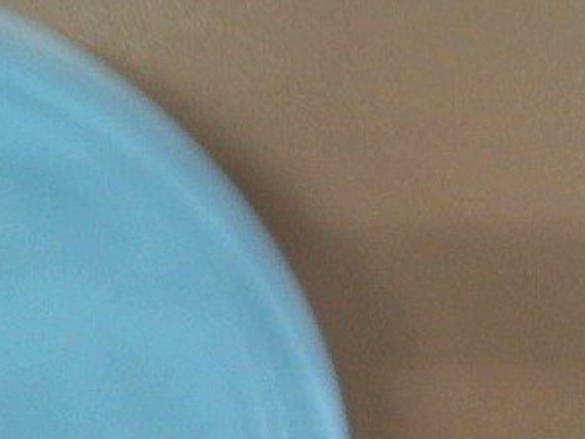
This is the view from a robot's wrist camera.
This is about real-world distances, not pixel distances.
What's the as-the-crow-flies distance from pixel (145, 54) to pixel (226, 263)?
about 4.5 cm
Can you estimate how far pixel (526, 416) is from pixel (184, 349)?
about 7.5 cm
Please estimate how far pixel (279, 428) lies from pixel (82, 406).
about 4.3 cm
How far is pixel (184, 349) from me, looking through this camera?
about 16.4 cm
